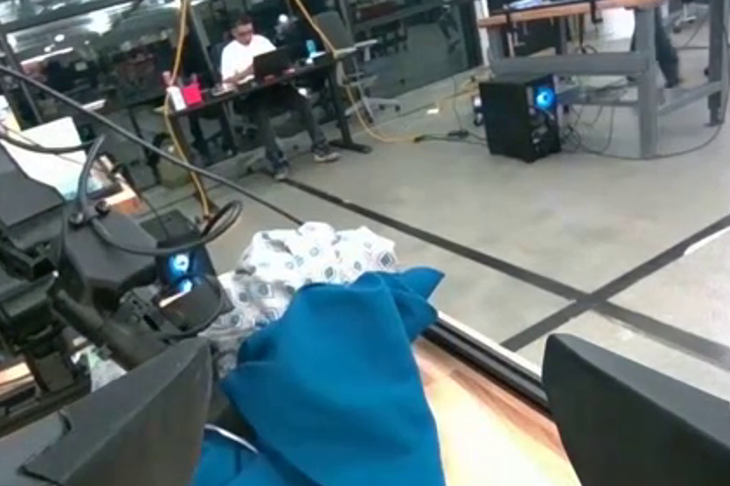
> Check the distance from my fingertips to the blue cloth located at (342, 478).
approx. 337 millimetres
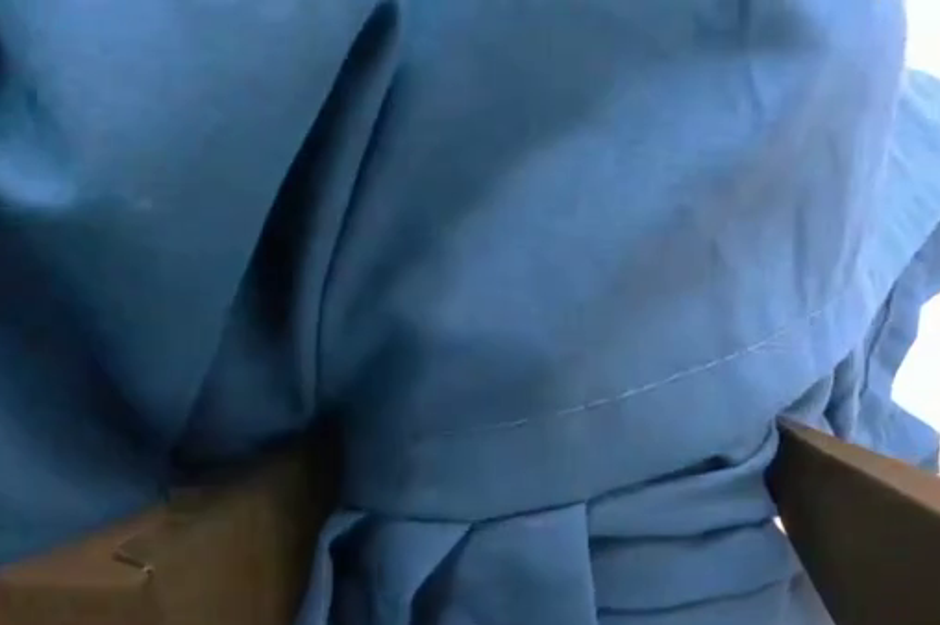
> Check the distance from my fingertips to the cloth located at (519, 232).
approx. 43 millimetres
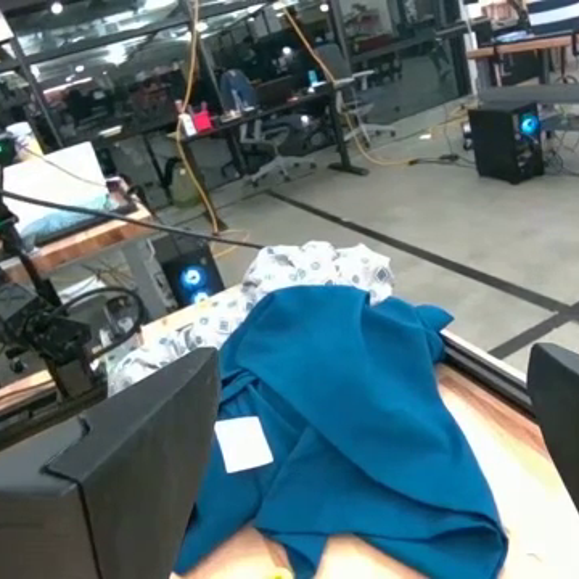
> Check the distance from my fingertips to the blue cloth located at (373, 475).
approx. 349 millimetres
